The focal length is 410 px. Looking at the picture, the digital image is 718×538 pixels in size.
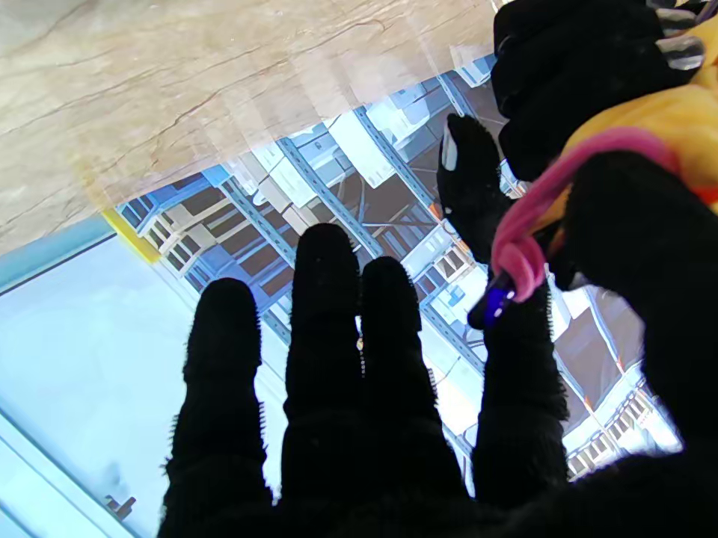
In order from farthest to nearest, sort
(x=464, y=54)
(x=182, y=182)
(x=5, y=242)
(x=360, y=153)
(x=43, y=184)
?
(x=464, y=54), (x=360, y=153), (x=182, y=182), (x=5, y=242), (x=43, y=184)

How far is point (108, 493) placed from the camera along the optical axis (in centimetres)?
36.4

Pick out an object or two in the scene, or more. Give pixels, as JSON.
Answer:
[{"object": "pink elastic band", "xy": [521, 246]}]

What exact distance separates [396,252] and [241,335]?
47.3 cm

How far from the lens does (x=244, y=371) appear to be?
0.120 metres

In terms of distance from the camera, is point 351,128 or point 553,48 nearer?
point 553,48

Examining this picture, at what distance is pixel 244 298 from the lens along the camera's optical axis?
5.08 inches

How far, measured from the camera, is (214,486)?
9.2 cm

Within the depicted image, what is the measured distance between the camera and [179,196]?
0.462m

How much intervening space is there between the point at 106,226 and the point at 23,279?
79mm

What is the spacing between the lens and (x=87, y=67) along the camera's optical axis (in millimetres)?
206

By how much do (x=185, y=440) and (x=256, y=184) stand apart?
436 mm

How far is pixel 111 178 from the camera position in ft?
1.147

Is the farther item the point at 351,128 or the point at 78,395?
the point at 351,128

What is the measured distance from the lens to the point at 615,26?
0.383ft

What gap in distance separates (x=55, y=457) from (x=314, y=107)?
1.382 ft

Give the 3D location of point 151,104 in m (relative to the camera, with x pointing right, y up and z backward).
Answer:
(-0.130, 0.104, -0.273)

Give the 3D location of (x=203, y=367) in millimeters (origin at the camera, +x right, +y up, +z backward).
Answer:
(-43, -27, -119)
